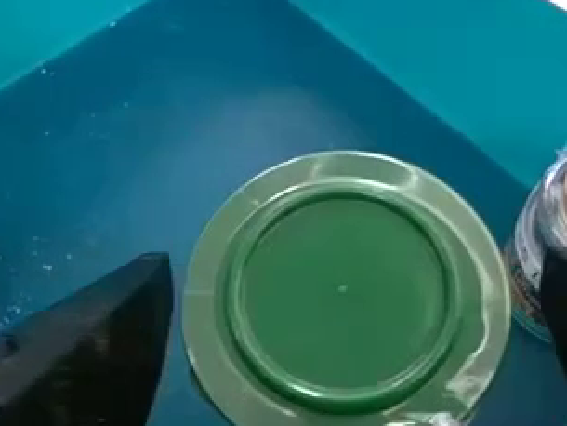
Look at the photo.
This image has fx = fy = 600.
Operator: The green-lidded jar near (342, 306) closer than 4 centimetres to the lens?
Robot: no
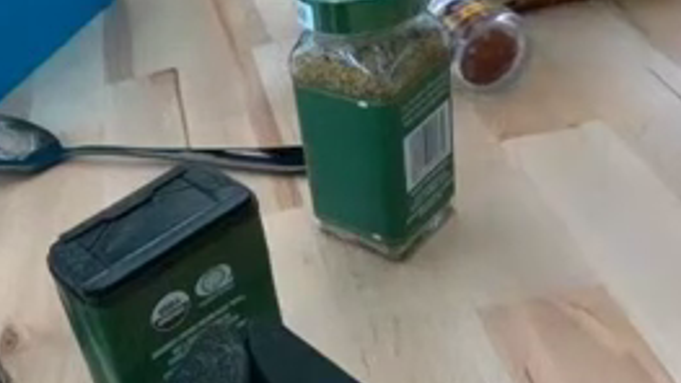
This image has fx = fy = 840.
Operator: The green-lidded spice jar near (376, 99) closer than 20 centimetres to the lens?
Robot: no
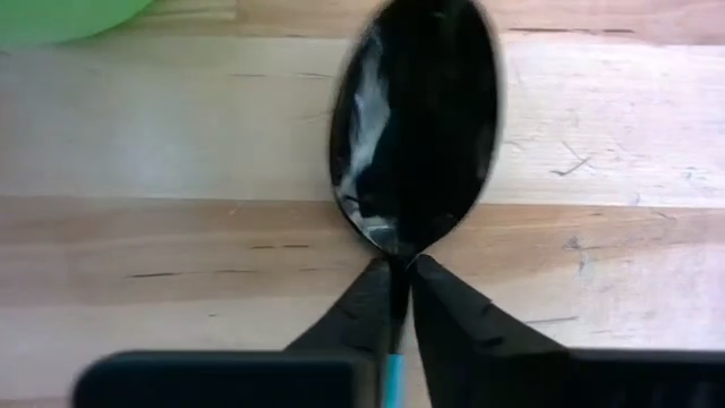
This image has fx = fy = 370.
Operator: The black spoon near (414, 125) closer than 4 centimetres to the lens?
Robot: no
